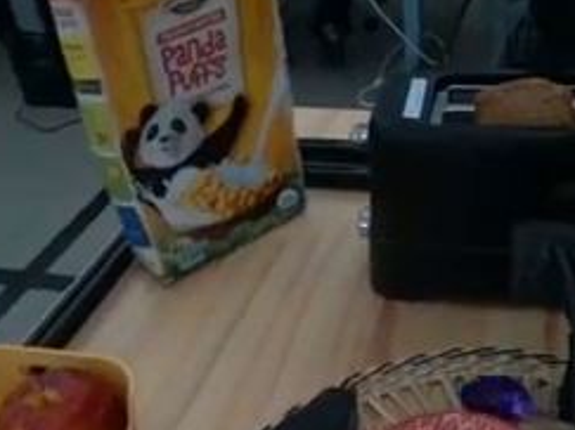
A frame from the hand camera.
<question>Determine the distance from the spot at (17, 17) to the spot at (76, 218). (in centimeters)</question>
<answer>They're about 109.9 centimetres apart.</answer>
<question>From the camera, how far is the spot at (76, 218), in centimeters?</question>
<answer>257.3 centimetres, roughly.</answer>
<question>Estimate the camera's range to the spot at (20, 55). (in centimeters)</question>
<answer>It's about 333.4 centimetres away.</answer>
